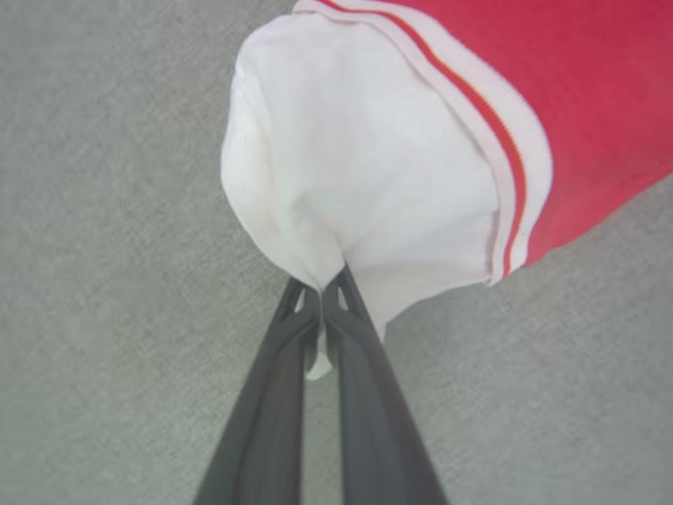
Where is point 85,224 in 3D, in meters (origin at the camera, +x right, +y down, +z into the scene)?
(-0.123, -0.014, 0.166)

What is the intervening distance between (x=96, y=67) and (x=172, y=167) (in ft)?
0.22

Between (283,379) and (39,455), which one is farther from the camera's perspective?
(39,455)

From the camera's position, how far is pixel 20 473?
187 millimetres

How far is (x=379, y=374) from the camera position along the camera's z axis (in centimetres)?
6.6

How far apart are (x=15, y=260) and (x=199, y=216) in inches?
4.19

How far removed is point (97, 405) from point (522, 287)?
216mm

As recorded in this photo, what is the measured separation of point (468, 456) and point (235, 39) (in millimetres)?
225

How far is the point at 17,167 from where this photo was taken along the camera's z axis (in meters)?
0.17

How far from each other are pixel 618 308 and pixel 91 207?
0.25m

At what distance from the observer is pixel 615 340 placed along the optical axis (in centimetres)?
15.4

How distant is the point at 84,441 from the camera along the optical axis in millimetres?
178

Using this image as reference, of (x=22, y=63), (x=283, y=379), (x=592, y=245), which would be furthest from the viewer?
(x=22, y=63)

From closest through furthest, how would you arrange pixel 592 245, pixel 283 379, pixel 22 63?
pixel 283 379
pixel 592 245
pixel 22 63

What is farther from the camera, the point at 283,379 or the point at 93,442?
the point at 93,442

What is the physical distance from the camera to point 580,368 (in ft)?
0.51

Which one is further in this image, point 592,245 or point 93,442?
point 93,442

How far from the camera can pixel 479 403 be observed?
16.0 cm

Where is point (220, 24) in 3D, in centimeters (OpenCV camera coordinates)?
(-5.4, -10.6, 15.3)

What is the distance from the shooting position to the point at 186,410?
170mm

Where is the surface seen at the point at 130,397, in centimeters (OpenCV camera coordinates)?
(-10.3, 7.3, 17.2)

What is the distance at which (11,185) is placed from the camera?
17.1 centimetres

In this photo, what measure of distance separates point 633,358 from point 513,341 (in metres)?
0.06
